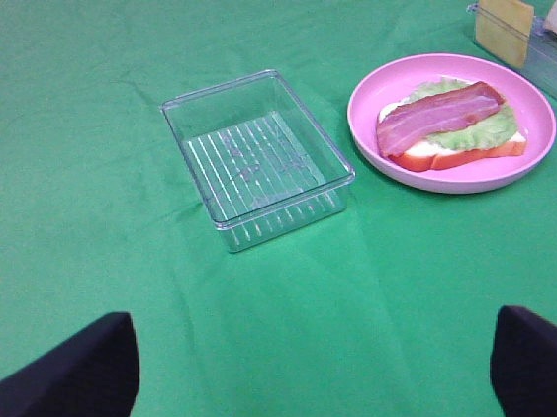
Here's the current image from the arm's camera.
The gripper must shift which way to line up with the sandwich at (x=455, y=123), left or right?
right
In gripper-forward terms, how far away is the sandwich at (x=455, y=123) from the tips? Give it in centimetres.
approx. 39.7 cm
